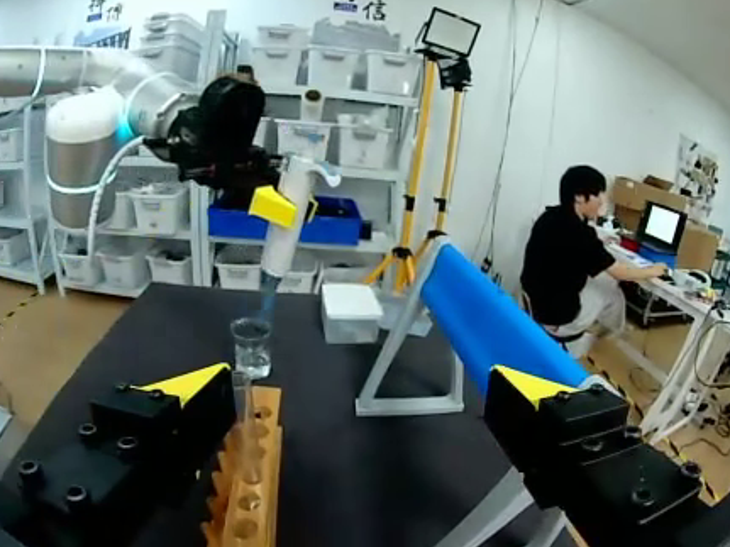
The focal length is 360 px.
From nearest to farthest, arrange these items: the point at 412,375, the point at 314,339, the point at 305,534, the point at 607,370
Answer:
the point at 305,534 < the point at 412,375 < the point at 314,339 < the point at 607,370

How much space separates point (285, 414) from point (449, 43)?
5.763 ft

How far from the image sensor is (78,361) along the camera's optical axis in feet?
4.603

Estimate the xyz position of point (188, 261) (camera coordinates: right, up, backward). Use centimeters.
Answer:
(-106.2, 5.7, -197.5)

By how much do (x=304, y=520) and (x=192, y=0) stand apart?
282.0cm

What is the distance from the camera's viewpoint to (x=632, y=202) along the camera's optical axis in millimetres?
2430

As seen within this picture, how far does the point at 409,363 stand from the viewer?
2.049ft

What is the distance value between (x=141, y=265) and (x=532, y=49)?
3261 millimetres

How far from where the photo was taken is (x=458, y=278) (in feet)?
1.149

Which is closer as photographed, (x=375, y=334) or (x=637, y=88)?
(x=375, y=334)

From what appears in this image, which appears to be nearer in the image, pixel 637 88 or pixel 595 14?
pixel 595 14

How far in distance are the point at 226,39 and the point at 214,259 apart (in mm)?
1374

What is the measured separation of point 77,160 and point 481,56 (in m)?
2.654

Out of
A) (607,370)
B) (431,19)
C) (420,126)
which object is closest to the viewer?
(431,19)

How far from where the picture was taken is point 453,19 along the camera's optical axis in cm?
136.7

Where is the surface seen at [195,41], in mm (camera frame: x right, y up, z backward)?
(-1020, 1363, -1626)

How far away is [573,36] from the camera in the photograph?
215.6 cm

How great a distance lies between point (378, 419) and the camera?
1.617 ft

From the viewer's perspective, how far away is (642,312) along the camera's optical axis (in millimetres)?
2427

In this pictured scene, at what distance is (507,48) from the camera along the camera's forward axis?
2156 millimetres

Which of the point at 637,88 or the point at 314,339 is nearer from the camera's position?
the point at 314,339

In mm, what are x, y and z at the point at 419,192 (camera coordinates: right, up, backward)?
(385, 573, -2469)

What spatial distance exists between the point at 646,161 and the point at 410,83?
2.776 meters
